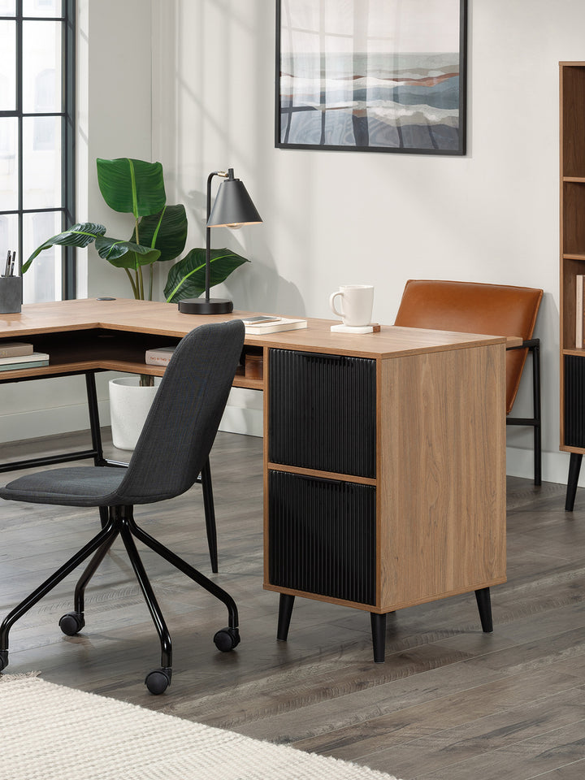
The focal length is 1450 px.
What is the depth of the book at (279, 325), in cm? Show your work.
Endpoints: (244, 326), (307, 324)
Actual size: about 18.3 cm
Size in pixels = sqrt((307 - 244)^2 + (326 - 324)^2) = 63 px
Depth = focal length * actual size / size in pixels = 1450 * 18.3 / 63 = 421.2 cm
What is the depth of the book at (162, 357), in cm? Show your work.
Endpoints: (145, 354), (175, 351)
Actual size: about 9.5 cm
Size in pixels = sqrt((175 - 145)^2 + (354 - 351)^2) = 30 px
Depth = focal length * actual size / size in pixels = 1450 * 9.5 / 30 = 459.2 cm
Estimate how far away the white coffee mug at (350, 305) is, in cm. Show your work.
Endpoints: (354, 284), (354, 331)
Actual size: about 13.3 cm
Size in pixels = 331 - 284 = 47 px
Depth = focal length * actual size / size in pixels = 1450 * 13.3 / 47 = 410.3 cm
